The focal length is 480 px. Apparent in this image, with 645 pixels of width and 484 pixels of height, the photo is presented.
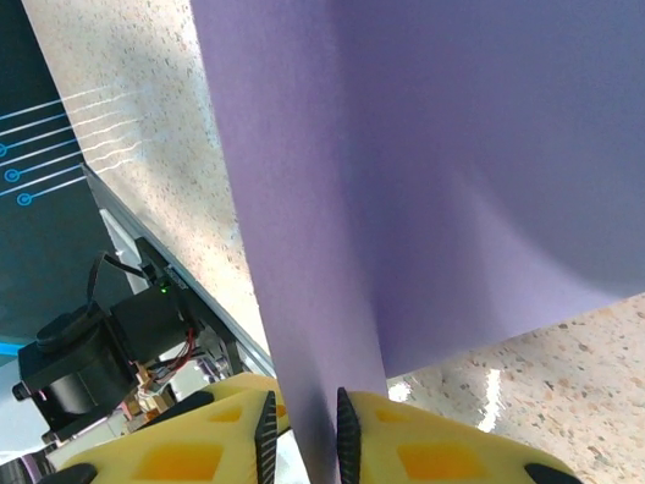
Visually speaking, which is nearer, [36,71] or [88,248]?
[36,71]

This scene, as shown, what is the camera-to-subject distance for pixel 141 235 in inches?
20.93

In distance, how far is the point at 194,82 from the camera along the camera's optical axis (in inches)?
9.21

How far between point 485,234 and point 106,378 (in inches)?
14.33

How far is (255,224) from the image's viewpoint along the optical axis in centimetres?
8.0

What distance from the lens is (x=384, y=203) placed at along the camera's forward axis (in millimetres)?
142

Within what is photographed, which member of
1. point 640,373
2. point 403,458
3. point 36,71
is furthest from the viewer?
point 36,71

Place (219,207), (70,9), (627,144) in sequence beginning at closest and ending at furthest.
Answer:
(627,144), (219,207), (70,9)

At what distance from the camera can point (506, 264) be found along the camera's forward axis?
4.87 inches

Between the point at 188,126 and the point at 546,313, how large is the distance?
21.1cm

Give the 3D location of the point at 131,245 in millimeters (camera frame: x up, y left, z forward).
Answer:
(-4, 241, 591)

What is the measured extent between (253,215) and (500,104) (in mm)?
62

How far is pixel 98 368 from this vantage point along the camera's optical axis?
1.256ft

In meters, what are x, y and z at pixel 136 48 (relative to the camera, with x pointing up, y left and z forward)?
(0.116, 0.112, 0.279)

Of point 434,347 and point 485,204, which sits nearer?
point 485,204

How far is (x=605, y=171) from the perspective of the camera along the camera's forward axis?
0.313 feet

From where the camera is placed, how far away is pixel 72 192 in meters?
0.656

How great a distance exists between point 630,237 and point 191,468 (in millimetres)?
92

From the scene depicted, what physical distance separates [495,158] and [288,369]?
0.067 meters

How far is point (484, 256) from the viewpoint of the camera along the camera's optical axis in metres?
0.128

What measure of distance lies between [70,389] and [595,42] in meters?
0.407

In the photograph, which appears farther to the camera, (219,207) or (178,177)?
(178,177)

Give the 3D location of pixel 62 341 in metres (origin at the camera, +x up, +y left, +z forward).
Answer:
(-0.081, 0.210, 0.377)
